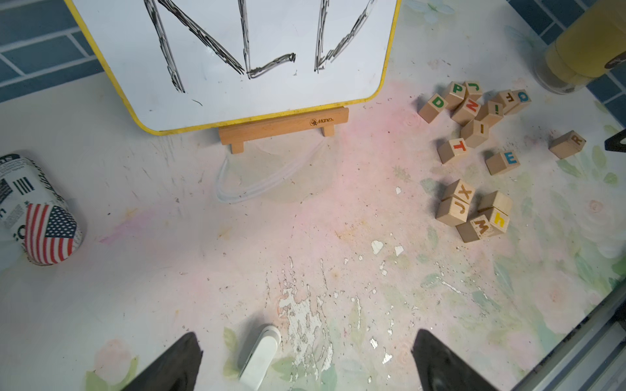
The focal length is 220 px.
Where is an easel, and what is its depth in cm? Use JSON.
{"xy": [324, 118], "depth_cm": 32.3}
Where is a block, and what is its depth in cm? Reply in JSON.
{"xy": [503, 162], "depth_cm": 36.9}
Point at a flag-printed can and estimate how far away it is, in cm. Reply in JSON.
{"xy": [46, 216], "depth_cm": 26.7}
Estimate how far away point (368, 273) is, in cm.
32.3
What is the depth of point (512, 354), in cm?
31.5
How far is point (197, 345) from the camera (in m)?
0.092
